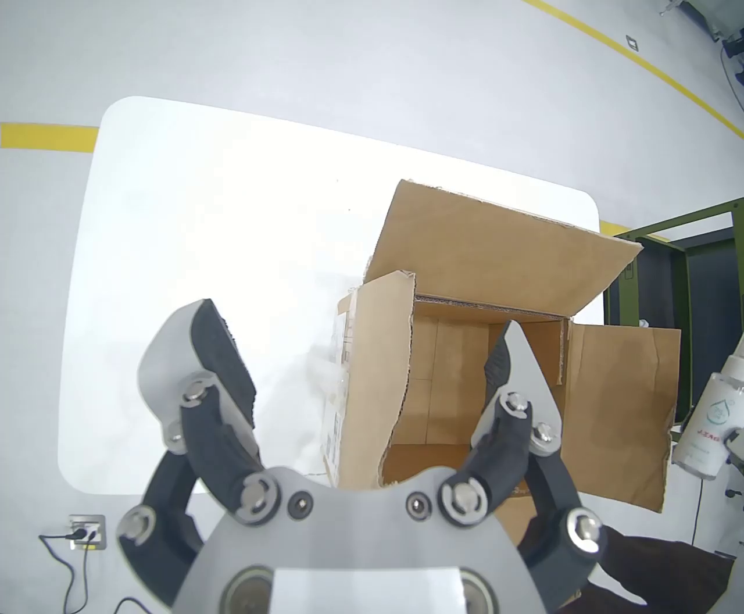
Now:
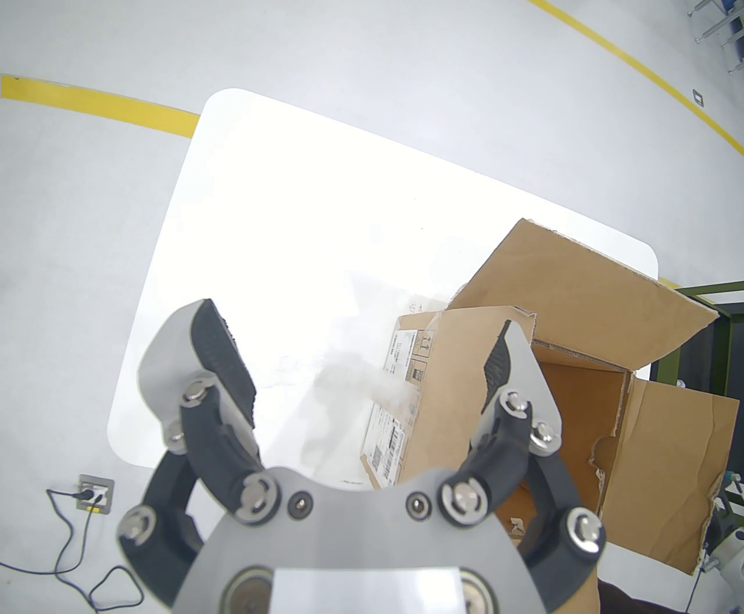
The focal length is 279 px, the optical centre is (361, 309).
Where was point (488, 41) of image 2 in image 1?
[414, 15]
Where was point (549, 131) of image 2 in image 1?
[487, 97]
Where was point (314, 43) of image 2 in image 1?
[236, 40]
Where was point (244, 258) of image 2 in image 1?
[167, 268]
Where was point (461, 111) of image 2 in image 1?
[397, 89]
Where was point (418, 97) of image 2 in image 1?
[351, 81]
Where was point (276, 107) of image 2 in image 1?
[178, 108]
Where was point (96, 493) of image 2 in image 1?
[89, 530]
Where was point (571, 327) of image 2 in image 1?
[490, 283]
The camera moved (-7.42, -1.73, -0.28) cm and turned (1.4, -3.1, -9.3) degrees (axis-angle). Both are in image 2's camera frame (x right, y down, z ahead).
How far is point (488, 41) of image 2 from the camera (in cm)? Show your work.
Same point in image 1: (414, 15)
Lens distortion: too large to triangulate
Depth ≈ 129.7 cm
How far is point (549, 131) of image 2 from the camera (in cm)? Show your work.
Same point in image 1: (487, 97)
Lens distortion: too large to triangulate
Depth ≈ 134.1 cm
